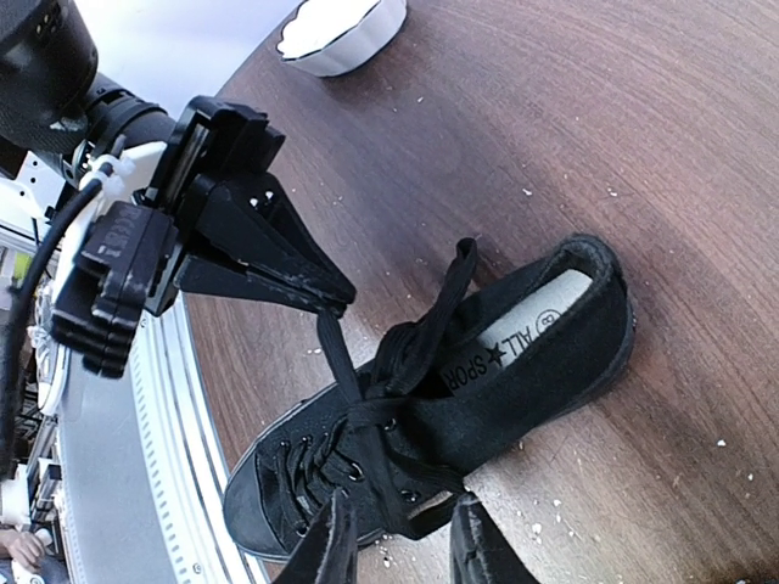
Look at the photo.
Is there more horizontal room between the insole and the right edge of the photo than between it and the left edge?
No
Does the insole lie within pixel columns 0 to width / 2?
No
